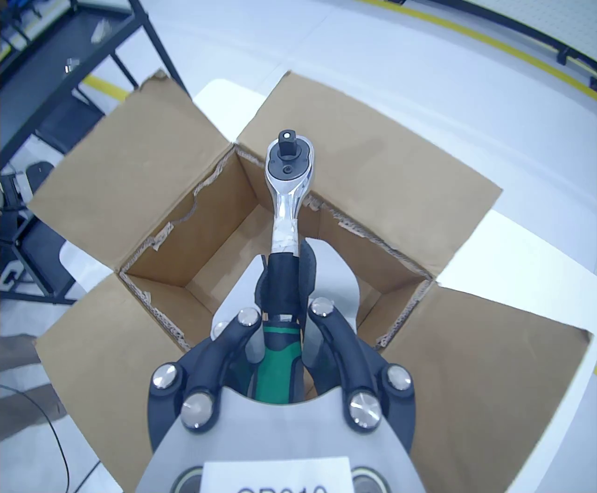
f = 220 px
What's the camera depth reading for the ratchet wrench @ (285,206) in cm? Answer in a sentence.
The ratchet wrench @ (285,206) sits about 14.0 cm away.
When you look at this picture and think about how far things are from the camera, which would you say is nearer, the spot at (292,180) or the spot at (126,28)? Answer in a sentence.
The spot at (292,180) is nearer.
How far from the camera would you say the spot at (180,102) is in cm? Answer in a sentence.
The camera is 28.6 cm from the spot at (180,102).
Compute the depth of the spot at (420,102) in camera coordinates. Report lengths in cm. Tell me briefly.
Close to 119.0 cm.
